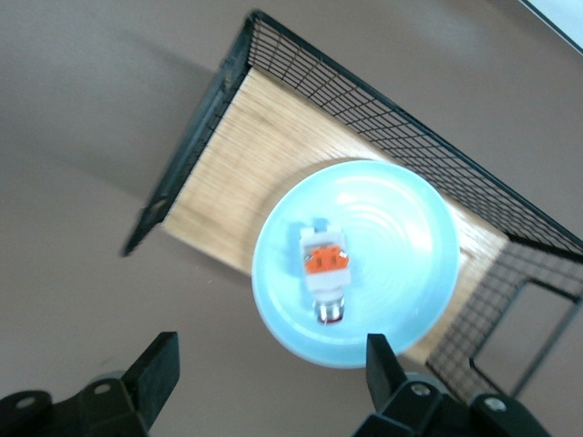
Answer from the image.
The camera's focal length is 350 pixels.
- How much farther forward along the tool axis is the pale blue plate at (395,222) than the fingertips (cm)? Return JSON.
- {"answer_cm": 15.4}
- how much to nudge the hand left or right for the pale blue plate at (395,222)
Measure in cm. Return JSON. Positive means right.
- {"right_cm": 10.0}
